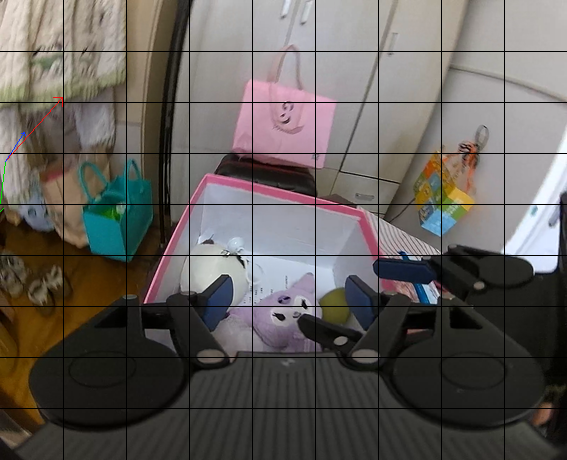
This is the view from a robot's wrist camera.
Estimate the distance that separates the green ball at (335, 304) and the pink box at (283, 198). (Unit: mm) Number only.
140

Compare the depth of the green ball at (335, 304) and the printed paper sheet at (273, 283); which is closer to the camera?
green ball

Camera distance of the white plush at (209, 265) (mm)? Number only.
245

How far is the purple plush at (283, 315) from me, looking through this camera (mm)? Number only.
260

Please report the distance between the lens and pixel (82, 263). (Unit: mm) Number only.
946

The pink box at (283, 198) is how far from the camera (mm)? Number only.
322

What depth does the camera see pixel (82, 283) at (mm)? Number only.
874

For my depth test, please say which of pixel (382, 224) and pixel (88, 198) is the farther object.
pixel (88, 198)

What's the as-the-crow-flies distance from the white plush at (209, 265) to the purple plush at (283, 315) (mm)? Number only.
91

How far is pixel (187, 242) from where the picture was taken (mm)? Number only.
265

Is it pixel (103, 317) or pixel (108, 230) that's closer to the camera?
pixel (103, 317)

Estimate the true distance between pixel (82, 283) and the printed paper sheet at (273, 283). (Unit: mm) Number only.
1047

